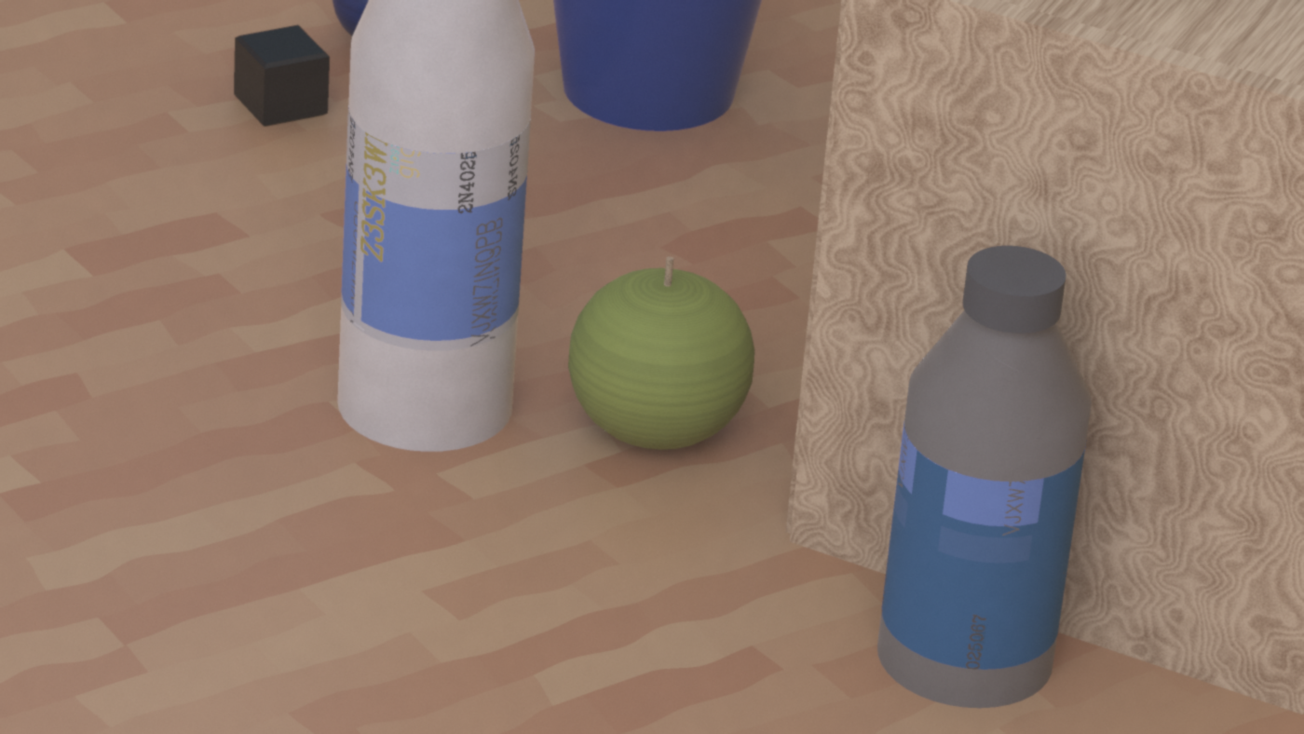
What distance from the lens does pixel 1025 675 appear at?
1.339m

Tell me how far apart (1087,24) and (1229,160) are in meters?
0.060

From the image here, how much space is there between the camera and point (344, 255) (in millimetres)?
1429

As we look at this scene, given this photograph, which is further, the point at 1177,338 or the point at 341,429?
the point at 341,429

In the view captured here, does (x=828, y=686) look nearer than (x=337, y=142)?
Yes

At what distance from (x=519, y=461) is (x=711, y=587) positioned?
93mm

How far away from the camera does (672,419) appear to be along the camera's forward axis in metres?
1.424

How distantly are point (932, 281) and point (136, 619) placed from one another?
27.2cm

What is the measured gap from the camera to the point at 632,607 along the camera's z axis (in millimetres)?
1373

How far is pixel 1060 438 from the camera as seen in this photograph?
1293 mm

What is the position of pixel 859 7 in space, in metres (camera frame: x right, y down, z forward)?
(0.063, -0.110, 1.305)

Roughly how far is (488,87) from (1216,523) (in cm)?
27.1

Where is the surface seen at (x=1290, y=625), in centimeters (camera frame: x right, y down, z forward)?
(20.0, 8.1, 133.5)

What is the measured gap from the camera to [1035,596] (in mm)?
1323

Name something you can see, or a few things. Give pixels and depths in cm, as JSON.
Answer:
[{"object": "block", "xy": [281, 75], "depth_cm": 161.6}]

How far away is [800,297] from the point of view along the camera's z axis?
1.546m

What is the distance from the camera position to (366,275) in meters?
1.416

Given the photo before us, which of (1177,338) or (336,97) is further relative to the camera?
(336,97)
